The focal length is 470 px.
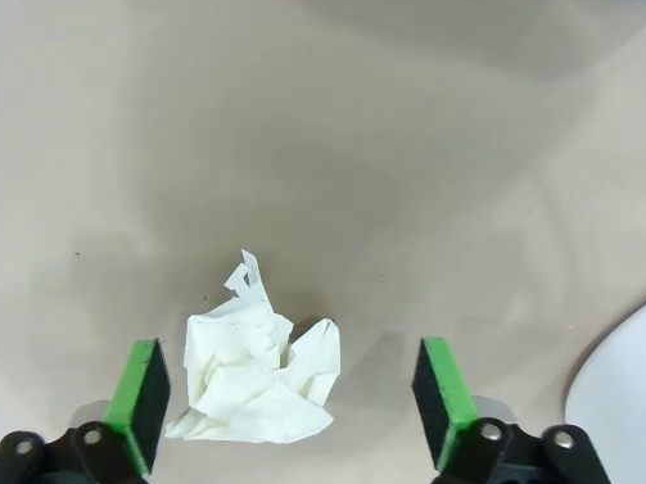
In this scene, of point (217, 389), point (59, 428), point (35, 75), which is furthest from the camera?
point (59, 428)

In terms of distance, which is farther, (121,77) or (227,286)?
(227,286)

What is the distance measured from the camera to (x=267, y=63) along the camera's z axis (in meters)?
0.110

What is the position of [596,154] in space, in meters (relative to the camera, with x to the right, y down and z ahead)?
(0.083, -0.027, 0.124)

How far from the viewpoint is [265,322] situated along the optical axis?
13.5 centimetres

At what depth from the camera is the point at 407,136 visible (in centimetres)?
12.1

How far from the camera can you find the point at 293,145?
0.399 ft

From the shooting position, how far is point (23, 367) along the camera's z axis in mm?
168

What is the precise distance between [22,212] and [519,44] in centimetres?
15.5

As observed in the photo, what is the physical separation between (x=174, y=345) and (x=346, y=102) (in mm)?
104

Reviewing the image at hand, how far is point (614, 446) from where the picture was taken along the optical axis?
0.480 feet

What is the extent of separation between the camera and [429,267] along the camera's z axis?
5.68 inches

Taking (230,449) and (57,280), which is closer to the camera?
(57,280)

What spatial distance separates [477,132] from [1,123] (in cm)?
13.8

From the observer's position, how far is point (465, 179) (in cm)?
12.8

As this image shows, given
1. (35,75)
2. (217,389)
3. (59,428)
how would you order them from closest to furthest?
(35,75)
(217,389)
(59,428)

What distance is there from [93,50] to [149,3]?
2.0cm

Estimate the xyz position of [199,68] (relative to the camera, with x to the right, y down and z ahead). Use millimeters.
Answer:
(-31, -44, 109)

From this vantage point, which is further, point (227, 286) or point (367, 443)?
point (367, 443)

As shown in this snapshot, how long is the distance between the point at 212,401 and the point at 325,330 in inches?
1.65

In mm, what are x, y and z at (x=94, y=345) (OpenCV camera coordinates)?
(-87, 39, 160)

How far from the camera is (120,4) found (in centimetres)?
9.9

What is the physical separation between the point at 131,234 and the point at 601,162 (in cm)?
14.7
